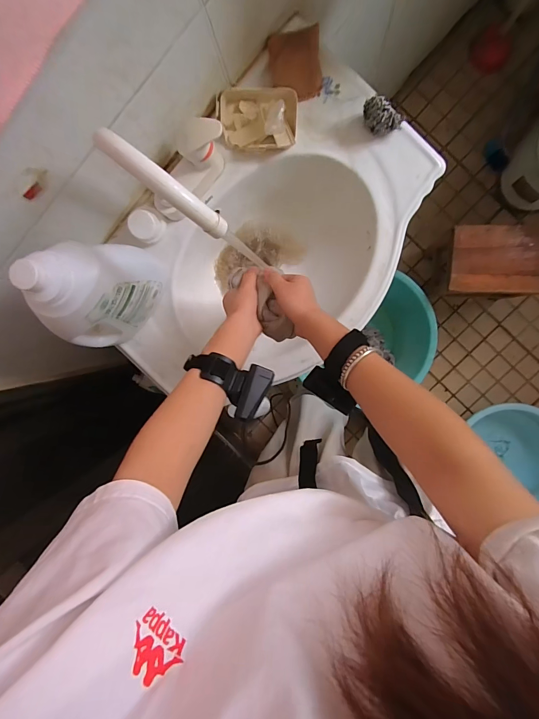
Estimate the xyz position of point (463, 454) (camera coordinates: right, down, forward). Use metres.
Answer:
(0.160, 0.078, 0.287)

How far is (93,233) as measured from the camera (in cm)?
60.2

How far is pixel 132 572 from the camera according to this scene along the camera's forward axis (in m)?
0.23

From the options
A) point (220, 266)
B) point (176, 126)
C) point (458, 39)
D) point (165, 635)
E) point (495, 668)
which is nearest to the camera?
point (495, 668)

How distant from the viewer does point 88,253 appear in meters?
0.44

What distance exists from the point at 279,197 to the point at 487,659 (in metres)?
0.68

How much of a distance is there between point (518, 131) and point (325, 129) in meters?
1.15

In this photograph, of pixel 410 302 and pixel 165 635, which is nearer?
pixel 165 635

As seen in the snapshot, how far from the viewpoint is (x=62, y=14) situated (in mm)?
300

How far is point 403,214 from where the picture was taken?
56.7 cm

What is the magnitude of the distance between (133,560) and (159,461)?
0.11 m

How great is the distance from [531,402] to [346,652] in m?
1.44

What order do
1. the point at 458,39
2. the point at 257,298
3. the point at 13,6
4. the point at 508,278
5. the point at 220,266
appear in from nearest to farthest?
the point at 13,6 < the point at 257,298 < the point at 220,266 < the point at 508,278 < the point at 458,39

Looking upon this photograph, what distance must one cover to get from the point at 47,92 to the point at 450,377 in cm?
135.2

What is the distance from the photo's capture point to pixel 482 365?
1.30m

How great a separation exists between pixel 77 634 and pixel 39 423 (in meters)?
0.63

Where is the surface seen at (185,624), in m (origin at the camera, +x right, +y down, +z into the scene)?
(-0.056, 0.176, 0.233)

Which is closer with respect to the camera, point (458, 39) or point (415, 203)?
point (415, 203)

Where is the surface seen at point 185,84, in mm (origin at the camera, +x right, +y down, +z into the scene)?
(-122, -401, 509)

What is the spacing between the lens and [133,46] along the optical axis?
39.6 centimetres

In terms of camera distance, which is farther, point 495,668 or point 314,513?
point 314,513

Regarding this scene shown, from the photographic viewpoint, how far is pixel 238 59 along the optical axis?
0.54m

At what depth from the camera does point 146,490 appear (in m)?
0.32
